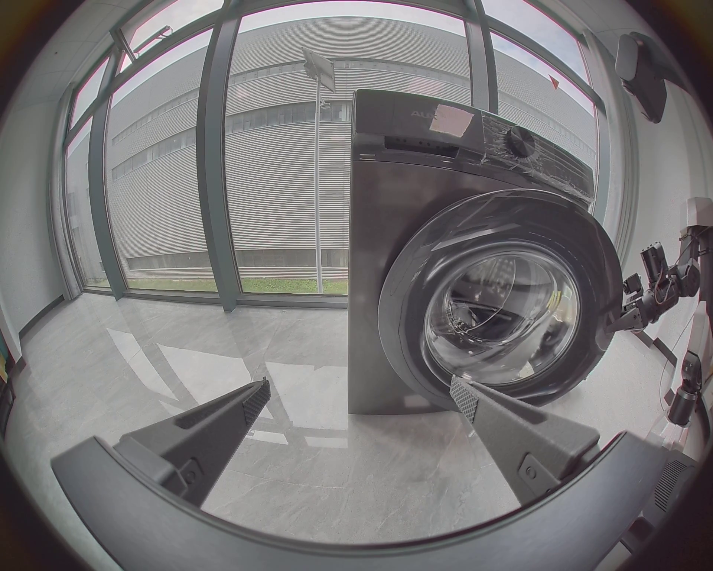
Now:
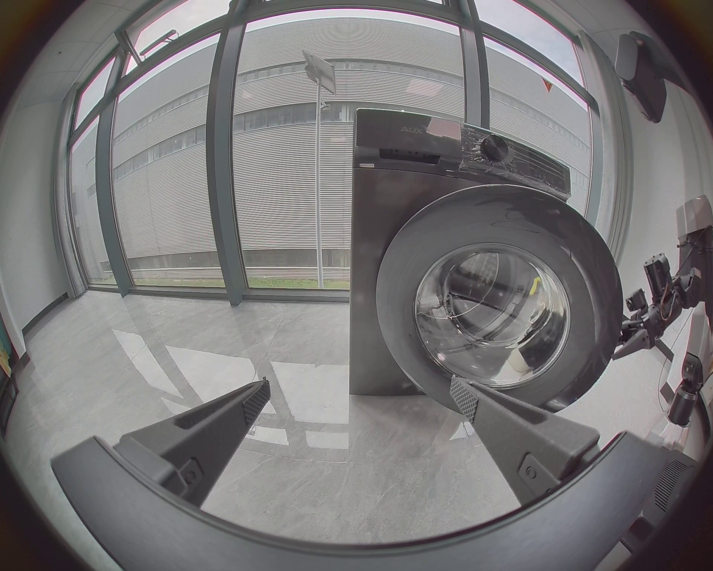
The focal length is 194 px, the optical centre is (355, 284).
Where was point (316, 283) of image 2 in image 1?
[315, 284]
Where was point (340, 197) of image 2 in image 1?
[340, 196]
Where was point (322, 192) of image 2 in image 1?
[322, 190]
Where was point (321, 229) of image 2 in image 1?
[318, 231]
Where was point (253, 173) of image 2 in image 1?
[250, 173]
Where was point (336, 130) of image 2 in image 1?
[336, 129]
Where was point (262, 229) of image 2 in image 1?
[259, 229]
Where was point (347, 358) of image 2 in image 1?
[345, 371]
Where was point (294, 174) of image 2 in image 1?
[290, 173]
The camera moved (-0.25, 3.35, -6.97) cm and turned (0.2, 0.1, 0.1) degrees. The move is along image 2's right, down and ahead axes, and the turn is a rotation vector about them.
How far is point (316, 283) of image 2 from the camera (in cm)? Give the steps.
Match in image 1: (315, 284)
Lens distortion: small
With the camera's turn undone = (315, 284) rotated by (-0.2, -0.1, -0.1) degrees = (315, 285)
Shift in y = 285 - 283 = 2 px, too small to triangulate
Depth: about 128.6 cm
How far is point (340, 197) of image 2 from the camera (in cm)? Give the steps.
Match in image 1: (340, 196)
Lens distortion: small
With the camera's turn undone = (340, 196) rotated by (-0.2, -0.1, -0.1) degrees = (340, 197)
Shift in x = 340 - 340 = 0 px, too small to triangulate
Depth: about 104.6 cm
